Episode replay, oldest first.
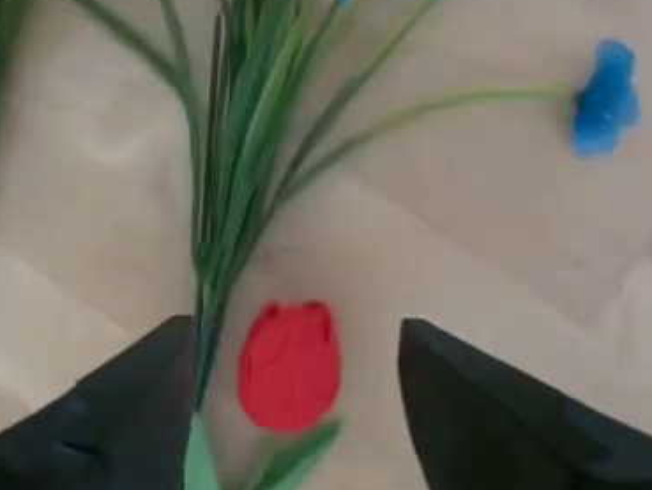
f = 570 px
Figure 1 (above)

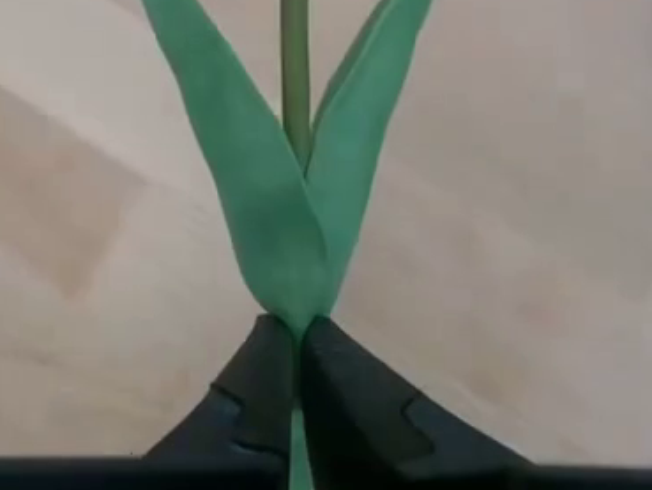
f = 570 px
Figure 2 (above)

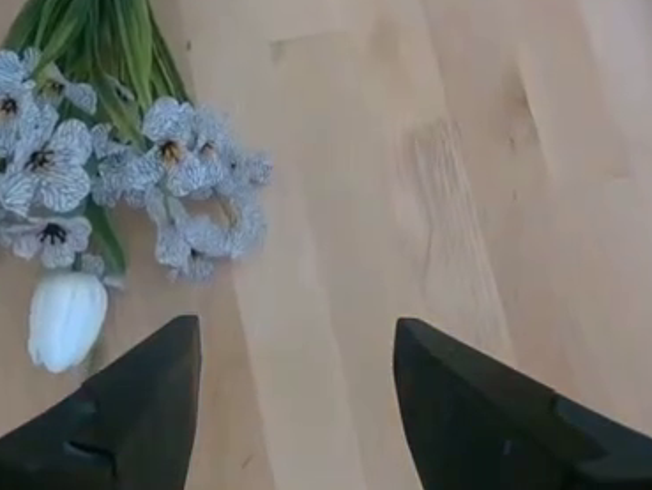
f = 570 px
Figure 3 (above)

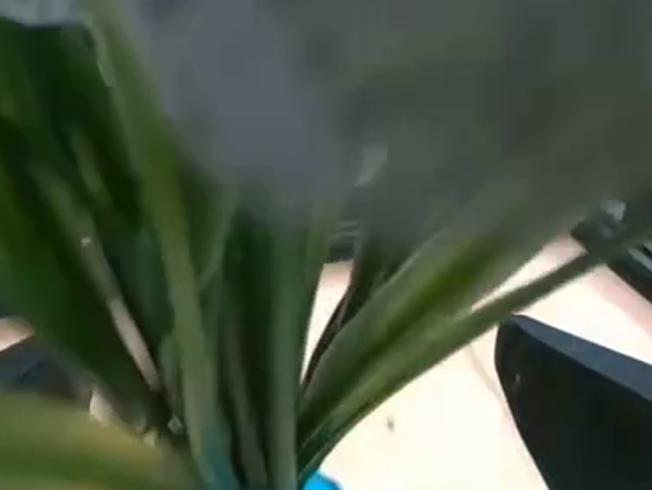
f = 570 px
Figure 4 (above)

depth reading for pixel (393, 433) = 28.7 cm
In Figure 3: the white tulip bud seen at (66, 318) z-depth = 23.9 cm
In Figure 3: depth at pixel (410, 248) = 31.9 cm
